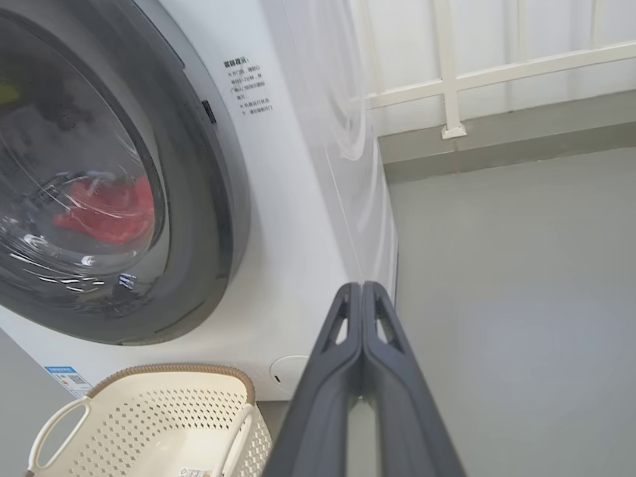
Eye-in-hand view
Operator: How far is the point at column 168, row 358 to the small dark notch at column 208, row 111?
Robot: 40.8 cm
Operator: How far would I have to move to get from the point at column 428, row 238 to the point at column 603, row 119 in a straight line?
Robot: 57.3 cm
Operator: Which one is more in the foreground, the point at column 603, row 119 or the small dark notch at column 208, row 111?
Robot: the small dark notch at column 208, row 111
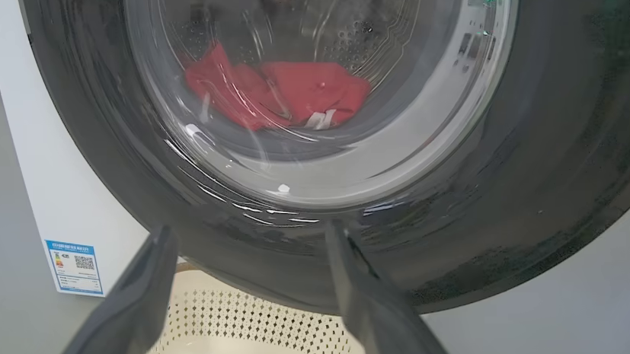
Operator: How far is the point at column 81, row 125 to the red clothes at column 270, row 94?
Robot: 21.5 cm
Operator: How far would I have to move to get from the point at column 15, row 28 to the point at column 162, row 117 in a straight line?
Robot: 15.4 cm
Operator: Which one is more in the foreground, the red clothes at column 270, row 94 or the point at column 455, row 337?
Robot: the red clothes at column 270, row 94
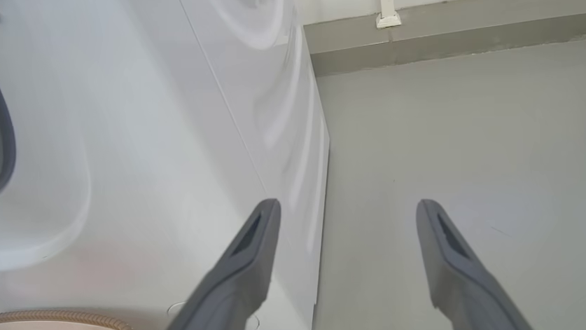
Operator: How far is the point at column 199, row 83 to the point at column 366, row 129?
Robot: 53.3 cm
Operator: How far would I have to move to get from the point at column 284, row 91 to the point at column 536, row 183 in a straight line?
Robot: 42.2 cm
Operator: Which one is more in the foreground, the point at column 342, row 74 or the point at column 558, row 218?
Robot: the point at column 558, row 218
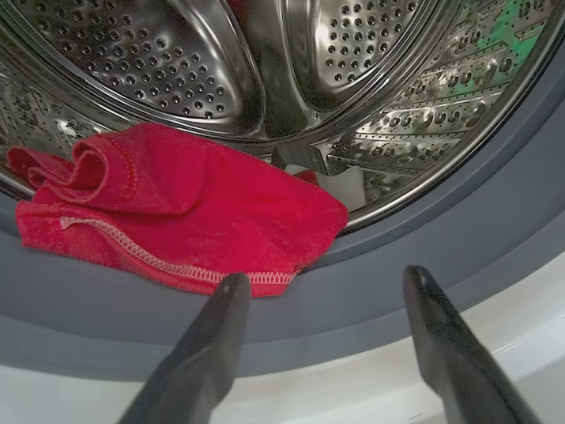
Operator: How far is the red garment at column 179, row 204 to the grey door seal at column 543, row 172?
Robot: 17.4 cm
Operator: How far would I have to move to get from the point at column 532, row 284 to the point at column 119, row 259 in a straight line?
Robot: 19.4 cm
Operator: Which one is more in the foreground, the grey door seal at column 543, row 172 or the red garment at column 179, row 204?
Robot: the grey door seal
